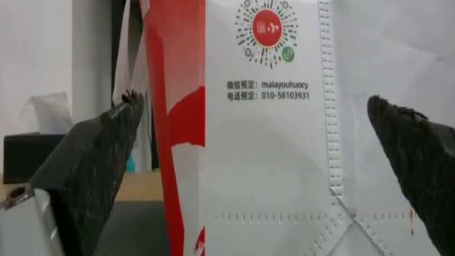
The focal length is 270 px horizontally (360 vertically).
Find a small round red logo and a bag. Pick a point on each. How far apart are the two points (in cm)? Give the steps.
Small round red logo: pixel (266, 22), depth ~ 19.4 cm
Bag: pixel (290, 13), depth ~ 19.6 cm
Offset across the image ~ 1.8 cm
Depth offset = 19.6 - 19.4 = 0.2 cm
Distance = sqrt(offset across the image**2 + depth offset**2) = sqrt(1.8**2 + 0.2**2) = 1.8 cm
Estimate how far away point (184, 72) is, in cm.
19.9
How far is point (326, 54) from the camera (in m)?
0.191
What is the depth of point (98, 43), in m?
0.970
